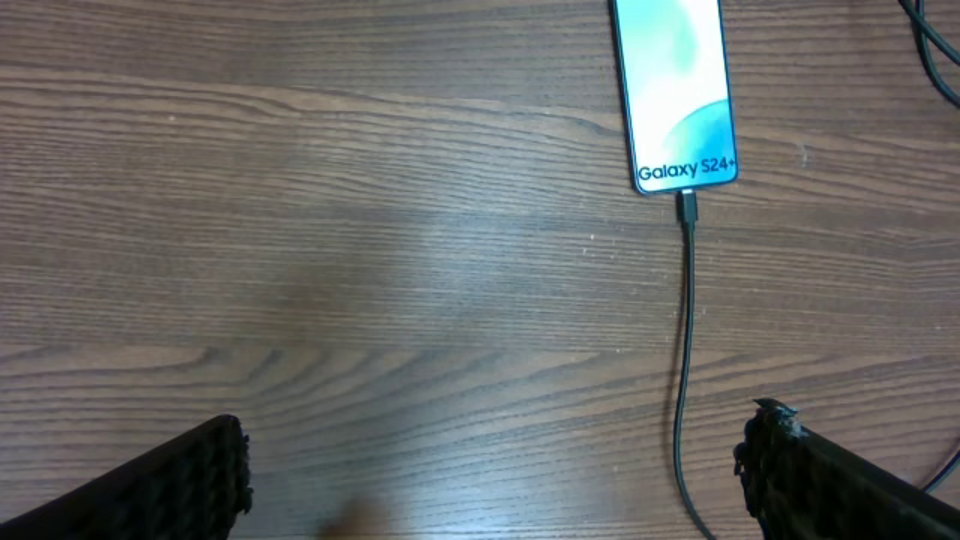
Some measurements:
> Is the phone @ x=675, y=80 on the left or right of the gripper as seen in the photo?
Right.
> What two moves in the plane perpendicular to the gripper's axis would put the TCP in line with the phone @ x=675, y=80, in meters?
Right by 0.131 meters; up by 0.044 meters.
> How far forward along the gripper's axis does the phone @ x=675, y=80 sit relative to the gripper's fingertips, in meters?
0.280 meters.
